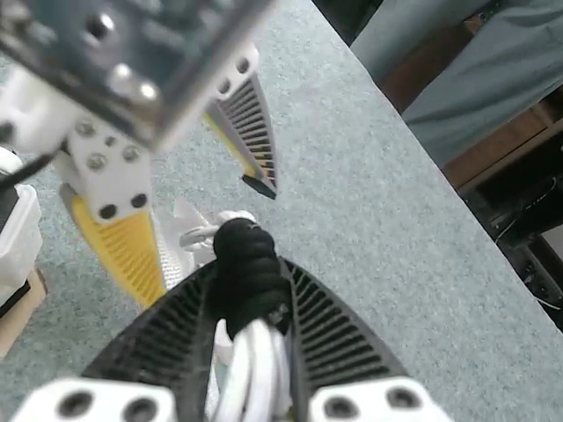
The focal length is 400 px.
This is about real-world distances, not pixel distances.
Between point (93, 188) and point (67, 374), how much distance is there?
0.22m

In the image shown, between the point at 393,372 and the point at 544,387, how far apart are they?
48.3 cm

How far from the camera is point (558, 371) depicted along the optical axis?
1.516ft

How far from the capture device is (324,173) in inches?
18.65

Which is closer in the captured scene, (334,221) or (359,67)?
(334,221)

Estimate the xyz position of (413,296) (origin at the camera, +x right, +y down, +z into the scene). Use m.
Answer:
(0.148, 0.098, 0.436)

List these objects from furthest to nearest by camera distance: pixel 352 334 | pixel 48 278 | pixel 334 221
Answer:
pixel 334 221 → pixel 48 278 → pixel 352 334

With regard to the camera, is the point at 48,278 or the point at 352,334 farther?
the point at 48,278

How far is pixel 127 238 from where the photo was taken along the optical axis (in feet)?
0.52

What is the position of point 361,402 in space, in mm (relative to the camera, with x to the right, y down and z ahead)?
(16, 37, 75)

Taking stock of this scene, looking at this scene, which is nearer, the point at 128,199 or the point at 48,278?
the point at 128,199

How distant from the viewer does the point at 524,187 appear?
5.541 feet

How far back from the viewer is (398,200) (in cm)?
49.8

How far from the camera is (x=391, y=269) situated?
1.454 ft

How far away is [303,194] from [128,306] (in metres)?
0.21

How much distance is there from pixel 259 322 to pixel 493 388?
1.374ft

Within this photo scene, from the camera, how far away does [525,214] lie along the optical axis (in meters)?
1.69

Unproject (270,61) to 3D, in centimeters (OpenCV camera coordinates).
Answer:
(-0.9, -19.3, 53.2)

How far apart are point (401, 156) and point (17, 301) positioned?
456 mm

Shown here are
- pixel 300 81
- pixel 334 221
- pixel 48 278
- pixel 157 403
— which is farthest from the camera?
pixel 300 81

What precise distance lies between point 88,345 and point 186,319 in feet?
0.82

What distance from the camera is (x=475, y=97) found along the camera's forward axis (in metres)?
1.11

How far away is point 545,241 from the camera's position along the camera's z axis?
65.14 inches
